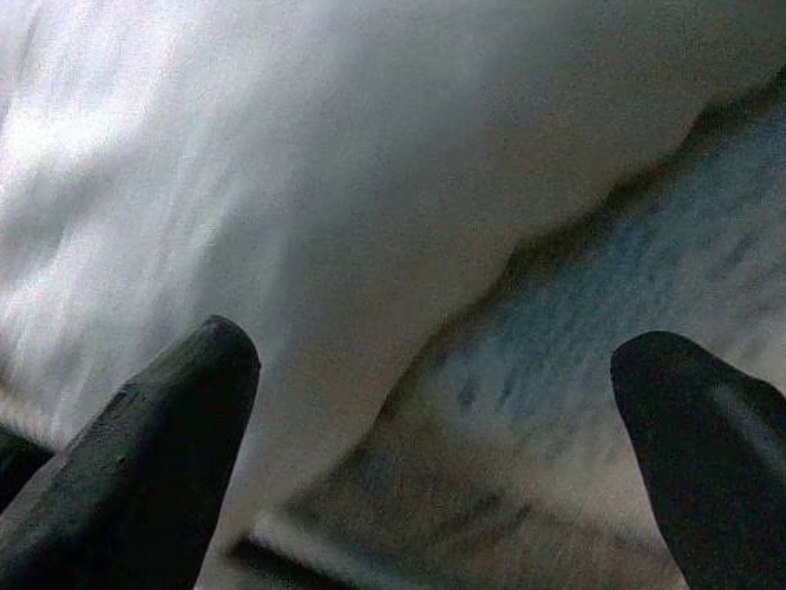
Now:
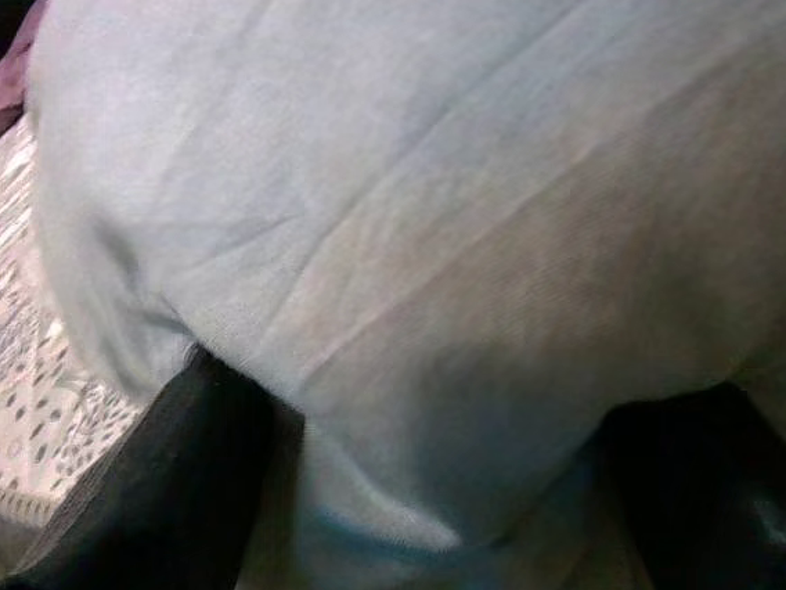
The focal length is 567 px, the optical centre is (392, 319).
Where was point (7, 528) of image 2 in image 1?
out of view
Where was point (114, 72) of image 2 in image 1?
out of view
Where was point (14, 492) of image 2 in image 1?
out of view
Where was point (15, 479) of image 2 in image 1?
out of view
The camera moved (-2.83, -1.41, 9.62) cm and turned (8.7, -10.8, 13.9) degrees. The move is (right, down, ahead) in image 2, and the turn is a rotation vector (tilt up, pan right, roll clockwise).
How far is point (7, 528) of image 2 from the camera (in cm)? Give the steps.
In image 1: out of view, so can't triangulate
Depth ≈ 23.8 cm
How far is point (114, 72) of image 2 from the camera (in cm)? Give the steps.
In image 1: out of view, so can't triangulate
Depth ≈ 8.0 cm
